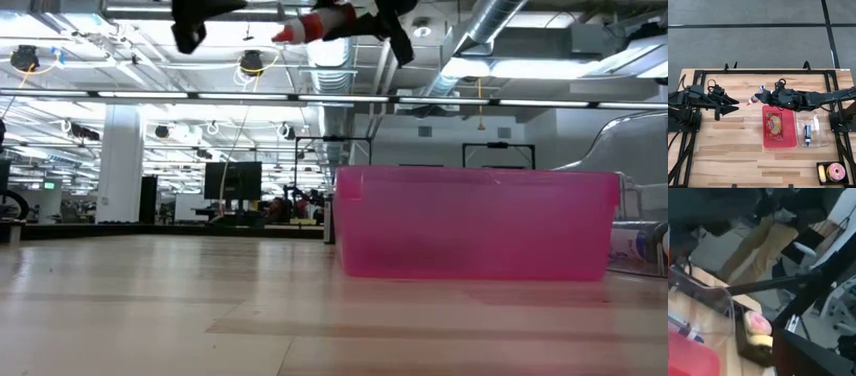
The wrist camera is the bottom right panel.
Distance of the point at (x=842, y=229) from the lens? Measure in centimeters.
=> 514.5 cm
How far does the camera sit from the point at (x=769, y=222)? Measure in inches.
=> 86.6 in
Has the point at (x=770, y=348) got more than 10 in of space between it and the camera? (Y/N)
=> Y
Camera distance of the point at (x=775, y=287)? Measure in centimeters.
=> 73.9 cm
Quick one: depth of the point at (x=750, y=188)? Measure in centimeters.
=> 19.1 cm
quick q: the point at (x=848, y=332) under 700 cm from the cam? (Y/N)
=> Y
